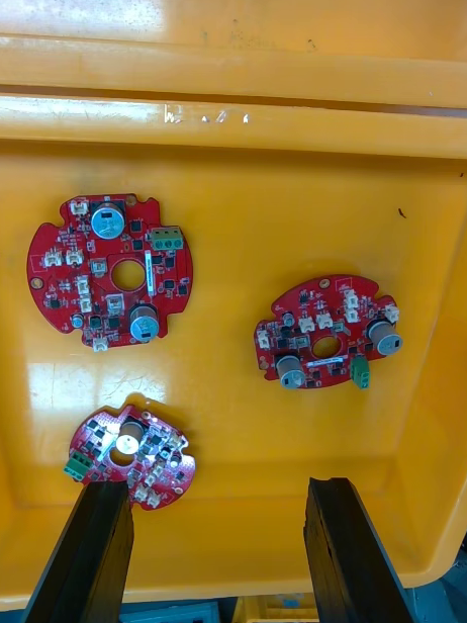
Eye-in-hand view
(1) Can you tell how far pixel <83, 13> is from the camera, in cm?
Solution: The depth is 17.9 cm.
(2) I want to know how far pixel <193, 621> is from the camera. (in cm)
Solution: 163.0 cm, roughly.
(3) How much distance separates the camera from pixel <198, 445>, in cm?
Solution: 29.9 cm or so.
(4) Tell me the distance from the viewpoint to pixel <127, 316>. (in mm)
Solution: The camera is 237 mm from pixel <127, 316>.
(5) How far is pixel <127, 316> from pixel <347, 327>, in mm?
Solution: Roughly 135 mm.
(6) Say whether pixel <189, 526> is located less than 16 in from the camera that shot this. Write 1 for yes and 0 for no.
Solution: 1
